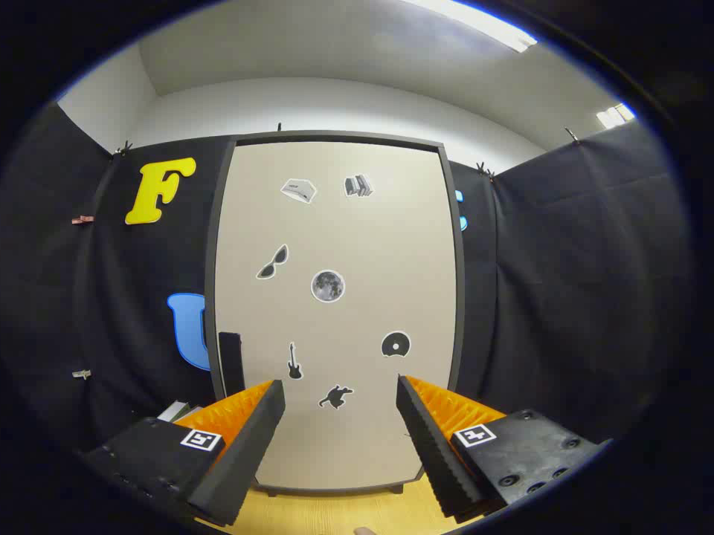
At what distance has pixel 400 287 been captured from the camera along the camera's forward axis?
0.335 m

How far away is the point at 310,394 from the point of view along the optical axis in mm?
299

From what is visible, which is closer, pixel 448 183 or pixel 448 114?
pixel 448 183

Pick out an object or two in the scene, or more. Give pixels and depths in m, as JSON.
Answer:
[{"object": "dark handle", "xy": [230, 363], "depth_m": 0.276}]

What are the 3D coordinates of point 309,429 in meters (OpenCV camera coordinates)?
(-0.068, 0.286, 0.291)

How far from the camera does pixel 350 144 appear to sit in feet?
1.184

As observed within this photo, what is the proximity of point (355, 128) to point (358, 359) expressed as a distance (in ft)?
3.599

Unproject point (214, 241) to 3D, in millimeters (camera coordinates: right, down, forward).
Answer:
(-202, -44, 305)

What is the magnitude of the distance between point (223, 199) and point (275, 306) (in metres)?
0.202

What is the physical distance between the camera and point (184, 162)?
0.694 metres

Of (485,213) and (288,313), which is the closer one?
(288,313)

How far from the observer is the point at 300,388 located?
0.297 m

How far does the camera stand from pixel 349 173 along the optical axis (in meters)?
0.351

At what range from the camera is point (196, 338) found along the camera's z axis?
639mm

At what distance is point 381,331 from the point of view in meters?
0.324

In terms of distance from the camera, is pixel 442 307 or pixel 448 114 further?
pixel 448 114

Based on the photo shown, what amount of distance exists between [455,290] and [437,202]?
6.25 inches

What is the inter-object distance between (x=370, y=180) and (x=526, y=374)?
1.165 metres
